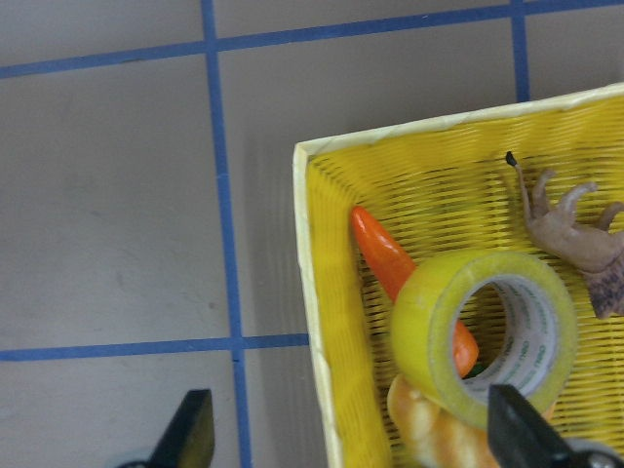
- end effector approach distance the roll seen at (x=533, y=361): 141 millimetres.
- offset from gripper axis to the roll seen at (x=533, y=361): Right 136 millimetres / down 44 millimetres.
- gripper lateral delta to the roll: Right 136 millimetres.
